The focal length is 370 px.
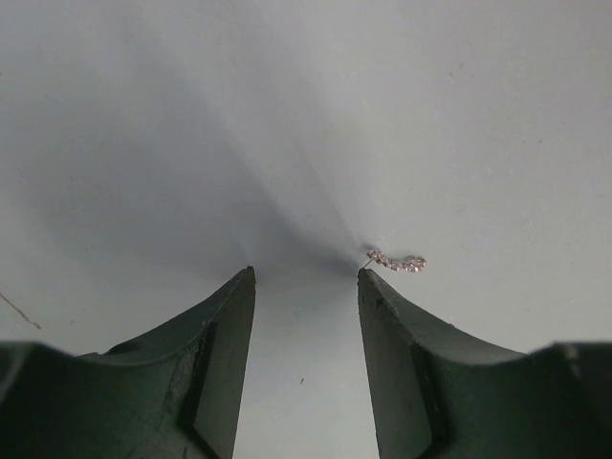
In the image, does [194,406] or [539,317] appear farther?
[539,317]

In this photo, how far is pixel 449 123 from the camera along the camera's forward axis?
13.8cm

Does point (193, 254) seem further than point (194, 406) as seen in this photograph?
Yes

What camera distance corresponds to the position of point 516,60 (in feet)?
0.435

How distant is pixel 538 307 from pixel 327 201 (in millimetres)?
108

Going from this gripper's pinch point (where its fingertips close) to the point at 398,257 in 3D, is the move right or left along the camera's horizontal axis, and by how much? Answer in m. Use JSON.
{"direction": "right", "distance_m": 0.039}

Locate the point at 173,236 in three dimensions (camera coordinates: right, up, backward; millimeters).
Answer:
(-53, -2, -146)

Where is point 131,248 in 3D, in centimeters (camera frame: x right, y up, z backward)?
(-7.0, -0.6, -14.7)

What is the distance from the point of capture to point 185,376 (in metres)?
0.067

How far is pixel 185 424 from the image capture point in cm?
6.8

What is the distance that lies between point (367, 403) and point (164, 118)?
15.3 centimetres

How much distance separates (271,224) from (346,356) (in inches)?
2.78

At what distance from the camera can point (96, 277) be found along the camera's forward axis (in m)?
0.150

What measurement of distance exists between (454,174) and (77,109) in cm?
14.0

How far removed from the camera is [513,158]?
0.144 metres

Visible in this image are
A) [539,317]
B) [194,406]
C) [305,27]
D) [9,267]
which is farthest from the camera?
[539,317]

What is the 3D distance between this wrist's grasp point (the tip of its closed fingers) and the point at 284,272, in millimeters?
10

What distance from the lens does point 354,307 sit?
6.33 inches

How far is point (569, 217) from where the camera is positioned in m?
0.153

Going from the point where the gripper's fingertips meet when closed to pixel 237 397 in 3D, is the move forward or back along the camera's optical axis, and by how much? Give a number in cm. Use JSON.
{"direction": "back", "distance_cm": 3.5}

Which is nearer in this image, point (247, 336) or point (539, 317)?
point (247, 336)

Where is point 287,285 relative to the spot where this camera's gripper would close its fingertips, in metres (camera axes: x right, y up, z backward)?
(-0.007, -0.004, -0.006)

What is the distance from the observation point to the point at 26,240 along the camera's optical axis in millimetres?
144

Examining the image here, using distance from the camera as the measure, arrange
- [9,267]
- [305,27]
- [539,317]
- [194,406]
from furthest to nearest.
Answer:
[539,317] → [9,267] → [305,27] → [194,406]

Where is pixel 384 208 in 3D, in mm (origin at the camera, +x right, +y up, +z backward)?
(30, 9, -147)

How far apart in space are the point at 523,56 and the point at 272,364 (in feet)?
0.518

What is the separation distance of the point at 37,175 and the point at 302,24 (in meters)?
0.110
